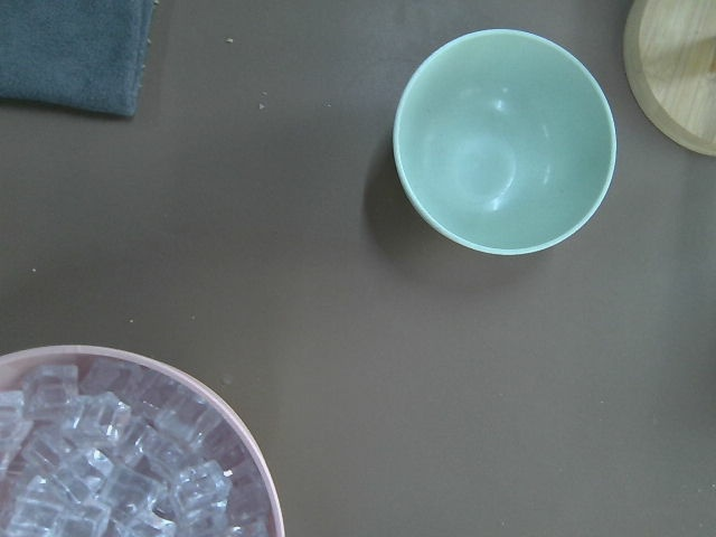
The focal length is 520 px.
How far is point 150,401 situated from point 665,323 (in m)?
0.342

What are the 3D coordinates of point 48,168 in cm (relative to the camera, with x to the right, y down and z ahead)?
(-20.3, -6.4, 33.8)

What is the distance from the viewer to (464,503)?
349 mm

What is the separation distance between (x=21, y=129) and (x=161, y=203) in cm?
10.2

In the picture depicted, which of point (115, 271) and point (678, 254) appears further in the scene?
point (678, 254)

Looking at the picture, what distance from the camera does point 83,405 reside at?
26.8 cm

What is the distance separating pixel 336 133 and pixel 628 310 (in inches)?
9.45

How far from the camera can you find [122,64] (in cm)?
33.4

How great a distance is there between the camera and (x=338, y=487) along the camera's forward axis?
342mm

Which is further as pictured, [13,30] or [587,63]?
[587,63]

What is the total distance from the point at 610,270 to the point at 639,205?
5.2 centimetres

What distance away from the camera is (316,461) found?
1.121ft

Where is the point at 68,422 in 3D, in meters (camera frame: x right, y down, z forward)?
(-0.151, 0.081, 0.268)

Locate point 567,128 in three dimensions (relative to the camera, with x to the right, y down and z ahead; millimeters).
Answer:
(134, -89, 332)

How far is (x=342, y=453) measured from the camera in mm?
344

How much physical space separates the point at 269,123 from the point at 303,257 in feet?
0.310

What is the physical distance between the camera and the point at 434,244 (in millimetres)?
357

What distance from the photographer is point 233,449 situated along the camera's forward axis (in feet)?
0.890

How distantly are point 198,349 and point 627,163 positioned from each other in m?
0.326

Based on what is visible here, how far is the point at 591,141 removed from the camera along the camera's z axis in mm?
322
